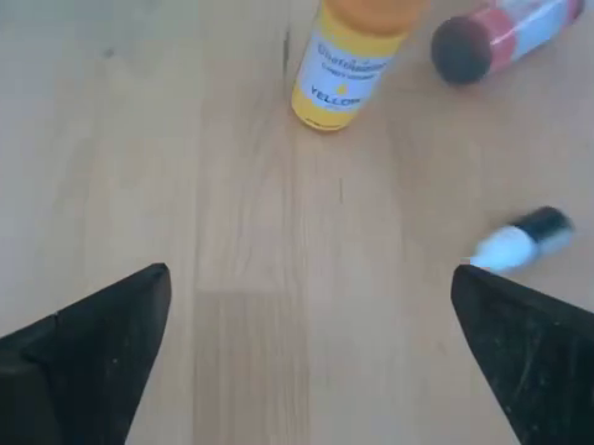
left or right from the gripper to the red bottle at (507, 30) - Right
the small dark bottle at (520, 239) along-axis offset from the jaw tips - 0.070 m
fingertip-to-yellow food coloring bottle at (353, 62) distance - 0.089 m
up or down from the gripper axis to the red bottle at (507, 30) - Up
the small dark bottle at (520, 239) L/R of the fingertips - Right
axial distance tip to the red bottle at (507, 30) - 0.117 m
